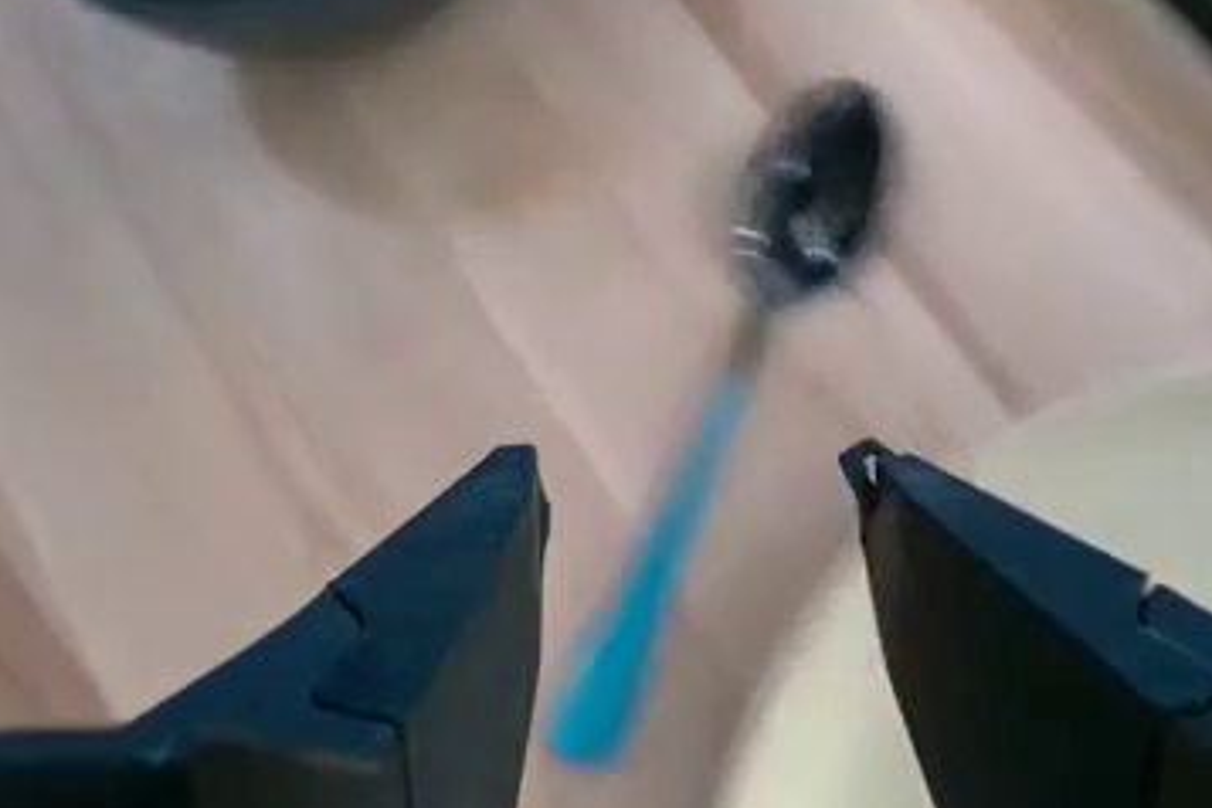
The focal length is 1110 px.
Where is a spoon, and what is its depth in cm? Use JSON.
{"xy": [718, 429], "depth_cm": 27.4}
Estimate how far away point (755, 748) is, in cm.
22.4
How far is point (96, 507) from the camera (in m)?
0.292
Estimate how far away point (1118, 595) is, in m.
0.073
